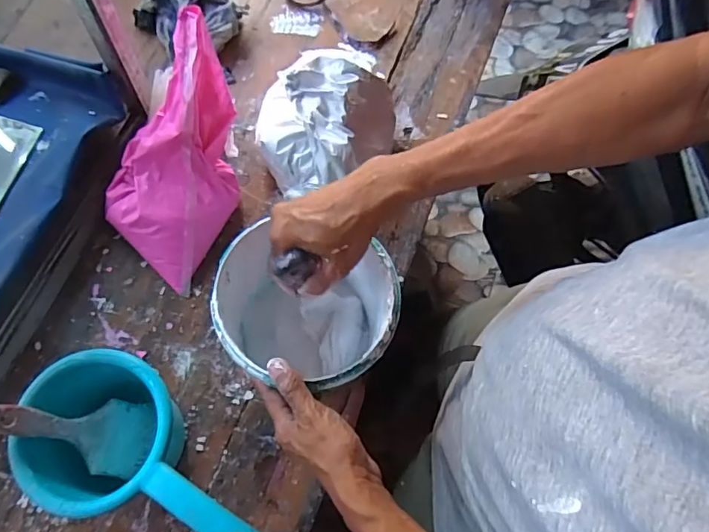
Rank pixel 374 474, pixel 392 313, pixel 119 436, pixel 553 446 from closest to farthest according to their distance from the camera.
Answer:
1. pixel 553 446
2. pixel 374 474
3. pixel 392 313
4. pixel 119 436

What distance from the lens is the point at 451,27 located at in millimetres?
801

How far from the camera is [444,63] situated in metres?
0.781

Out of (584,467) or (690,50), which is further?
(690,50)

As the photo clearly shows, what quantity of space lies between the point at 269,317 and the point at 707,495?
1.473 feet

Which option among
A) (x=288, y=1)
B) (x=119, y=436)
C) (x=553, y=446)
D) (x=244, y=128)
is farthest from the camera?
(x=288, y=1)

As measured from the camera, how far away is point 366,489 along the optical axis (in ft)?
1.208

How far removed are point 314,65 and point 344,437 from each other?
1.335 feet

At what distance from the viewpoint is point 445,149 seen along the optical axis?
0.381m

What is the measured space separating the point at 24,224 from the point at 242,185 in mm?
270

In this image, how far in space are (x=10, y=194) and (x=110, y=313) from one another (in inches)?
8.03

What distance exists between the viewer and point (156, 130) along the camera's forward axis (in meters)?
0.595

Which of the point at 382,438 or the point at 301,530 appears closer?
the point at 301,530

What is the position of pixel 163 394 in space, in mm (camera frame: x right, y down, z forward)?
(-179, 120, 454)

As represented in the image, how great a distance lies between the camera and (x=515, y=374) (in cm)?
33.2

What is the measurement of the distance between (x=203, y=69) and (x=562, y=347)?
483 millimetres

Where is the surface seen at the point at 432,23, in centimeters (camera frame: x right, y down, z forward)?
(11.1, -35.7, 80.2)

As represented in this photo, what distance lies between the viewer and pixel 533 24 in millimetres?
1852

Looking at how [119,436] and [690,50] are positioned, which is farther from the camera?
[119,436]

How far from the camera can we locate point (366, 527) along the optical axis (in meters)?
0.349

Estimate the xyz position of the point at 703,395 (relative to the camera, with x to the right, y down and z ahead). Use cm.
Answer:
(14.1, 5.4, 22.0)

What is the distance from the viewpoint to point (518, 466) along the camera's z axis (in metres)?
0.301

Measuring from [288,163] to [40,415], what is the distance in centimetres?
38.0
